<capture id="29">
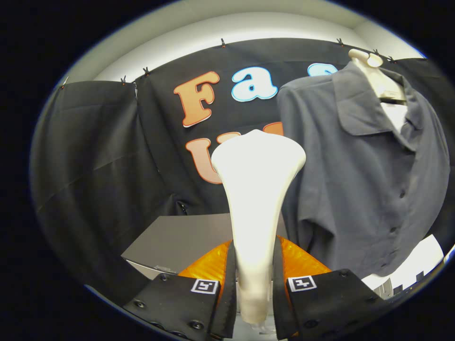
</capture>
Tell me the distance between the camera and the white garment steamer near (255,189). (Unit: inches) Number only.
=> 4.8
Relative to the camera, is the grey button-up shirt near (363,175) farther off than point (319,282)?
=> Yes.
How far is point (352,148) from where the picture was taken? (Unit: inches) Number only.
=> 6.6
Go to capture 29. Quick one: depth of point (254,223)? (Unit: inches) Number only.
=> 4.5
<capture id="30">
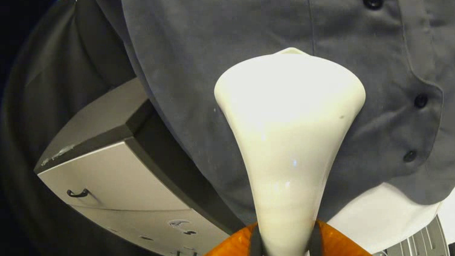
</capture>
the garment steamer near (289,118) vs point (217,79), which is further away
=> point (217,79)
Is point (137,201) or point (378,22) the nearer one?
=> point (378,22)
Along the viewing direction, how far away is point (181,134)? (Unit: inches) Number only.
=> 6.6
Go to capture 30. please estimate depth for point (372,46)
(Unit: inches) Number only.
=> 4.2
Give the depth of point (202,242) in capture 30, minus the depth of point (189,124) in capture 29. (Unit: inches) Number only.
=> -17.4
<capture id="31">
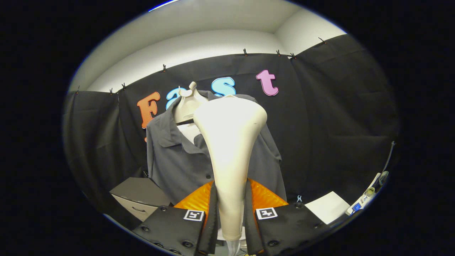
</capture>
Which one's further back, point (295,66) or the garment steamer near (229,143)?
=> point (295,66)
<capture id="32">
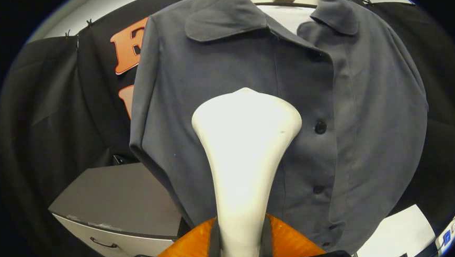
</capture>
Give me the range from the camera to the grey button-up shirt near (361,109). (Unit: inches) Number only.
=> 6.7
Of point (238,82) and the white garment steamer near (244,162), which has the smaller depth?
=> white garment steamer near (244,162)
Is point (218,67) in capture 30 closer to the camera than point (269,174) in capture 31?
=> Yes.
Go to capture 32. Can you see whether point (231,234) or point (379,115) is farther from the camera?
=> point (379,115)
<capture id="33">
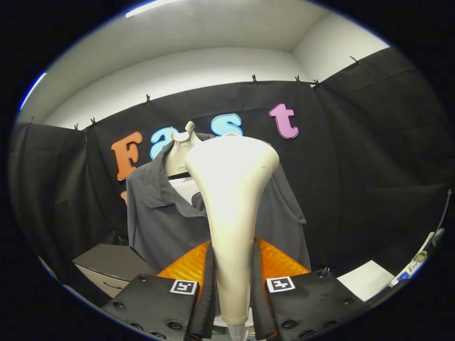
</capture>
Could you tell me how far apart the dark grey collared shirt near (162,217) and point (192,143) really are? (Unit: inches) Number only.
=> 8.8
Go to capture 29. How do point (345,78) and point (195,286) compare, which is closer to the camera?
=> point (195,286)
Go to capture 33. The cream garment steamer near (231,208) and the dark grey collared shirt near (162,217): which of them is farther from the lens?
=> dark grey collared shirt
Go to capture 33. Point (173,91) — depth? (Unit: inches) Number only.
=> 40.4
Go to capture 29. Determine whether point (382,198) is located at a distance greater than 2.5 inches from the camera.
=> Yes.
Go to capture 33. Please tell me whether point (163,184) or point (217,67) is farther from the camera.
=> point (217,67)
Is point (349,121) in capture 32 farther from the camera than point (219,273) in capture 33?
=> Yes.
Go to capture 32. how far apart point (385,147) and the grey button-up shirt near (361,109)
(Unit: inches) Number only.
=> 3.4
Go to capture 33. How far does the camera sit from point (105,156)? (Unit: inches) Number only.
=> 37.0
